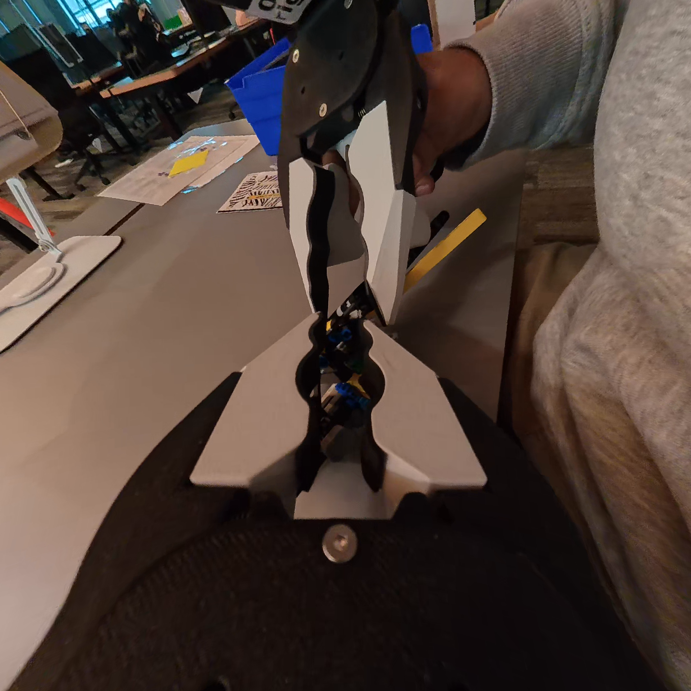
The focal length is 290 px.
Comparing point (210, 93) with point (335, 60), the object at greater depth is point (210, 93).
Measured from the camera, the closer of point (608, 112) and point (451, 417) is point (451, 417).
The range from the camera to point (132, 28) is 169 centimetres.
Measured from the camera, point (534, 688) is 4 centimetres away.
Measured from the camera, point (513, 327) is 21 centimetres away.
